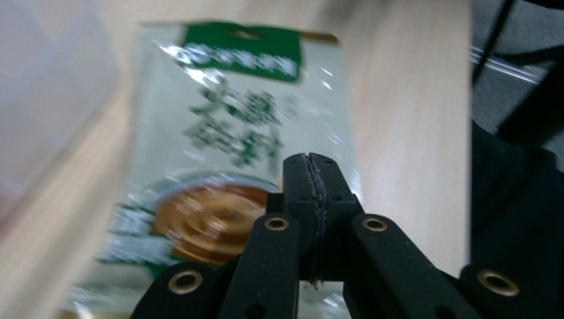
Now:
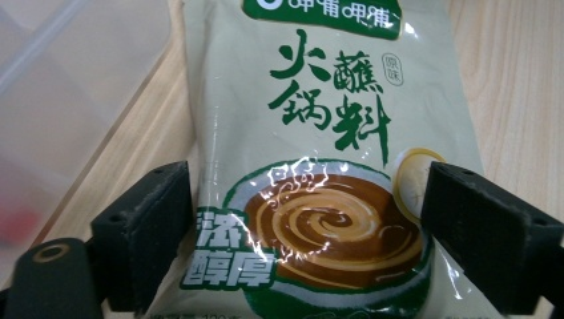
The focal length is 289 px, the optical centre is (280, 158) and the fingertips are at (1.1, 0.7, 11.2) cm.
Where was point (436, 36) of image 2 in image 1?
[332, 80]
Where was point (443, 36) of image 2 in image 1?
[338, 79]
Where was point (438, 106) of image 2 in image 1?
[324, 134]
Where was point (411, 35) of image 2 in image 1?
[311, 79]
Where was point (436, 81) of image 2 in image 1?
[327, 115]
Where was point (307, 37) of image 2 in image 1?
[225, 83]
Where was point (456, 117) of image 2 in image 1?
[339, 142]
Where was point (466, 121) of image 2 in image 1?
[347, 145]
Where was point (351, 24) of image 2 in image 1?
[263, 73]
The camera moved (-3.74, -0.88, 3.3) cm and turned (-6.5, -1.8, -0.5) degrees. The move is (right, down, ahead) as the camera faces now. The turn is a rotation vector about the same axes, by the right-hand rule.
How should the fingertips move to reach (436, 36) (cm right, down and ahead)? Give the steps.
In image 1: (332, 80)
Lens distortion: small
Without the rotation = (332, 80) rotated by (6.5, 1.8, 0.5) degrees = (344, 43)
Disparity in x = 344 - 436 = -92 px
Pixels from centre = 344 - 280 = 64 px
Depth = (focal length * move right - pixels from centre * move ahead) / disparity = (289 * (-3.74) - 64 * 3.3) / (-92) = (-1080.86 - 211.2) / (-92) = -1292.06 / (-92) = 14.0 cm
Right of the camera ≈ 7.7 cm
Down from the camera ≈ -6.0 cm
Offset = (right, down, depth) - fingertips = (7.7, -6.0, 14.0) - (1.1, 0.7, 11.2) = (6.6, -6.7, 2.8) cm
Between the fingers? no
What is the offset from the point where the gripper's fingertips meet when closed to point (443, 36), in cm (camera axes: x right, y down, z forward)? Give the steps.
In image 1: (338, 79)
Lens distortion: small
Without the rotation = (338, 79) rotated by (6.5, 1.8, 0.5) degrees = (351, 42)
Disparity in x = 351 - 443 = -92 px
Pixels from centre = 351 - 280 = 71 px
Depth = (focal length * move right - pixels from centre * move ahead) / disparity = (289 * (-3.74) - 71 * 3.3) / (-92) = (-1080.86 - 234.3) / (-92) = -1315.16 / (-92) = 14.3 cm
Right of the camera = (x - centre x) * depth / focal length = (443 - 280) * 14.3 / 289 = 8.1 cm
Down from the camera = (y - centre y) * depth / focal length = (36 - 158) * 14.3 / 289 = -6.0 cm
Offset = (right, down, depth) - fingertips = (8.1, -6.0, 14.3) - (1.1, 0.7, 11.2) = (7.0, -6.7, 3.1) cm
Between the fingers? no
